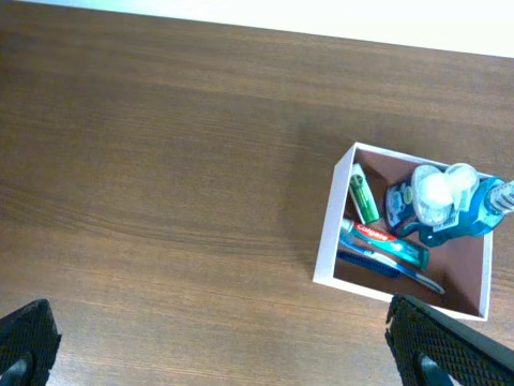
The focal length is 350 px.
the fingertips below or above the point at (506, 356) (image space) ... above
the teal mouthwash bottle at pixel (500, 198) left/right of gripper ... right
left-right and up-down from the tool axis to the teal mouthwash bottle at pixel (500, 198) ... right 12 inches; down 4 inches
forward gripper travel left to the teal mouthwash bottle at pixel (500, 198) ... 11 inches
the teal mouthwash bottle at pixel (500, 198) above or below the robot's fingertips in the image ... above
